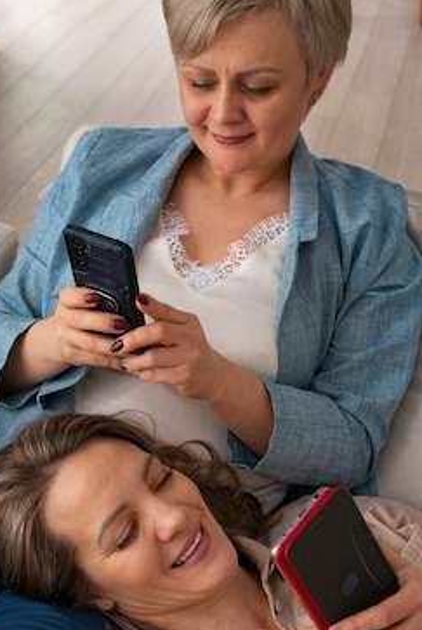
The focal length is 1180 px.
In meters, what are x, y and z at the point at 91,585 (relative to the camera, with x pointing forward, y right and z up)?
(1.29, -0.13, -0.30)

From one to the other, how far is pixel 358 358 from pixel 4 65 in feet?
9.27

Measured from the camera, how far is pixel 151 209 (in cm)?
166

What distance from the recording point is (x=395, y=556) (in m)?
1.25

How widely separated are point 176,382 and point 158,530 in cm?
23

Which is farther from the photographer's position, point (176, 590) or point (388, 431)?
point (388, 431)

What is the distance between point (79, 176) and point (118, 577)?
0.68 metres

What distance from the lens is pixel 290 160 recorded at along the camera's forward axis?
170 cm

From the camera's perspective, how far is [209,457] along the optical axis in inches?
61.4

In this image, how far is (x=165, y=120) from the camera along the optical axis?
3.74 metres

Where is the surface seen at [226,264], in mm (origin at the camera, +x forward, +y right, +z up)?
(1634, 21, 69)

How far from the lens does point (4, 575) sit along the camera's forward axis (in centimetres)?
135

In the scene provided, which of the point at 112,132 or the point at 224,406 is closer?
the point at 224,406

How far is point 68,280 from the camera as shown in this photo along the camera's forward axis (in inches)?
65.3

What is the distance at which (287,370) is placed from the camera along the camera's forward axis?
158 cm

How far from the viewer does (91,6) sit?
4.62m

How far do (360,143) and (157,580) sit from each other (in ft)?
8.48

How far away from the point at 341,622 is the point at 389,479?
18.9 inches

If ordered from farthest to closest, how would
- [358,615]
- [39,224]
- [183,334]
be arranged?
[39,224]
[183,334]
[358,615]

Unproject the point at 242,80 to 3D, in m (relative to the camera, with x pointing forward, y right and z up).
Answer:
(1.55, 0.04, 0.30)

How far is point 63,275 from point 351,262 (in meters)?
0.40

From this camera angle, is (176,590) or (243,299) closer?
(176,590)

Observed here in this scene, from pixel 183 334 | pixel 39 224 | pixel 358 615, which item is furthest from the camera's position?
pixel 39 224
